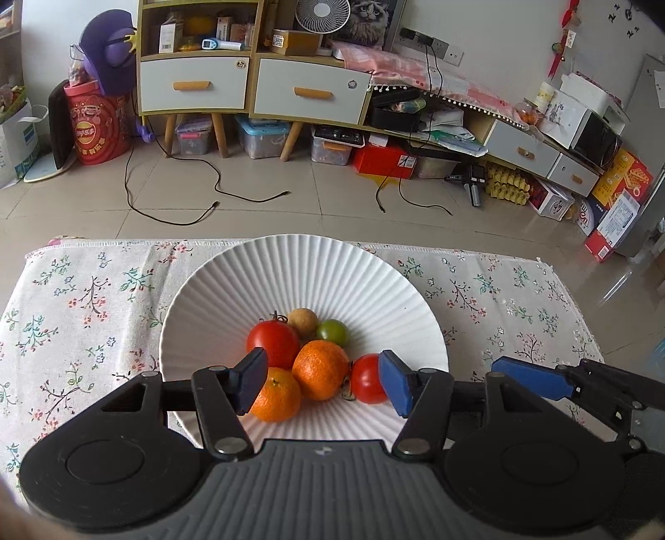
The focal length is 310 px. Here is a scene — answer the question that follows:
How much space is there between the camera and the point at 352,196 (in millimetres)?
1002

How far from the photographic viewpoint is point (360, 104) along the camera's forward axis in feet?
2.947

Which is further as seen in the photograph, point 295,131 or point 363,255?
point 295,131

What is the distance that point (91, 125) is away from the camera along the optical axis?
2.514 ft

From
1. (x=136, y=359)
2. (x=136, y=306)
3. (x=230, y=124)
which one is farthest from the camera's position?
(x=230, y=124)

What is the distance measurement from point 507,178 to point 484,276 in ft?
3.879

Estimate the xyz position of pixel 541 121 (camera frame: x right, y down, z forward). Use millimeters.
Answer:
(1104, -826, 1109)

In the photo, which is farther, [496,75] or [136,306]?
[496,75]

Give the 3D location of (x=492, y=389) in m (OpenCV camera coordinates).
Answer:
(0.052, 0.033, 0.082)

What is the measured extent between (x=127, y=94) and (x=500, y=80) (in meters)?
1.594

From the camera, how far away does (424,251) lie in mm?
356

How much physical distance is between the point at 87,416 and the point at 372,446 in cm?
7.2

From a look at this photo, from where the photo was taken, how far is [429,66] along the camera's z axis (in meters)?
0.853

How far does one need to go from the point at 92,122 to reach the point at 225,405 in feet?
3.994

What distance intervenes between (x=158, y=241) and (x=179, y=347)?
0.152m

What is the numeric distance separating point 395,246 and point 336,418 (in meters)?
0.216

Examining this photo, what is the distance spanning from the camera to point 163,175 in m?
0.901

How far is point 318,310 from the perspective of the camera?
0.861 ft

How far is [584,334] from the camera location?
330 mm

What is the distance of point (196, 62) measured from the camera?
695 millimetres

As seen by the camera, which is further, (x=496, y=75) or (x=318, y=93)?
(x=496, y=75)

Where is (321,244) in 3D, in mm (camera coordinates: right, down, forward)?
(-1, -36, 274)

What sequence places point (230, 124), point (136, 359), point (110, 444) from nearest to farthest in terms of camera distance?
point (110, 444), point (136, 359), point (230, 124)
